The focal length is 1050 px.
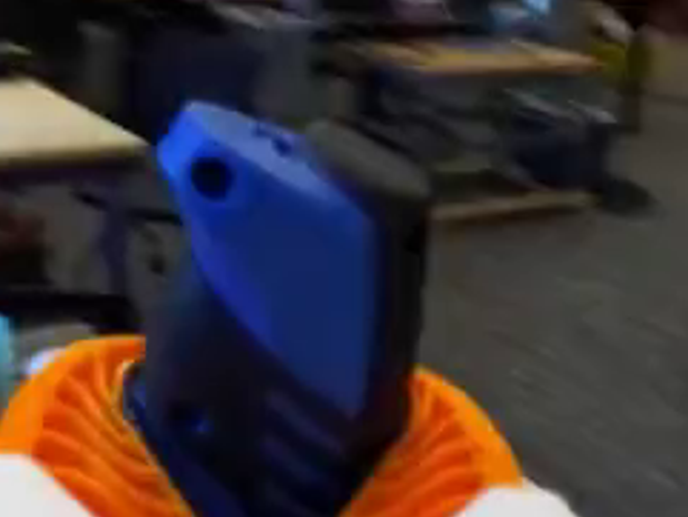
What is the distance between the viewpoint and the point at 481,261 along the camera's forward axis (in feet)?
14.09

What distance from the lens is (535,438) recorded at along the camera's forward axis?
2932mm

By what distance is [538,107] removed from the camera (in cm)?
535.7

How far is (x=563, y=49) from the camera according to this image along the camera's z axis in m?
5.32

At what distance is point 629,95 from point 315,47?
7.804ft

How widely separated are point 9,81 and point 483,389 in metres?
1.66

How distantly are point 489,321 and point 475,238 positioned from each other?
3.001ft

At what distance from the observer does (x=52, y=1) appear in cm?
477.5

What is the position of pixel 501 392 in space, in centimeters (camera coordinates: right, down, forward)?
(46.7, 40.7, 318.4)

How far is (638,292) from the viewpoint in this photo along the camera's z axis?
4.08 meters

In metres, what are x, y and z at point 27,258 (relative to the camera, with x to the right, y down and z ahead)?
(-0.850, -0.001, 2.741)

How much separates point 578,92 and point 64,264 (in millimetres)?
3505

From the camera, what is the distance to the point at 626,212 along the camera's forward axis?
512.2cm

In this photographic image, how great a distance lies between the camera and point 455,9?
5518 millimetres

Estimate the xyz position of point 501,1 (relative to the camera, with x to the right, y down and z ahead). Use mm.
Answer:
(830, -1377, 5795)

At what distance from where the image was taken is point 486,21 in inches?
212.87

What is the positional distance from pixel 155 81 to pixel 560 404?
1968 millimetres
